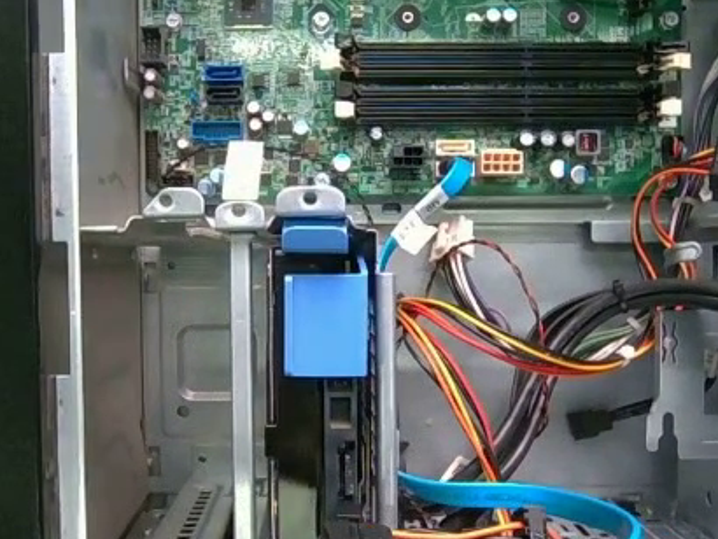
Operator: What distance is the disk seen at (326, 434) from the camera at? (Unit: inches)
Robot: 7.1 inches
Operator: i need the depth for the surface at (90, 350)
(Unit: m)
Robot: 0.242 meters
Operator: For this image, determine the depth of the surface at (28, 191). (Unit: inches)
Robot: 6.1 inches
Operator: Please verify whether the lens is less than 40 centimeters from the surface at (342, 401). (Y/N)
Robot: Y
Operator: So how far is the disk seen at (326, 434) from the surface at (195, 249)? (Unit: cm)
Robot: 16.7 centimeters
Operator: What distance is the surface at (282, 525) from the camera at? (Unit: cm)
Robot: 17.9 centimeters
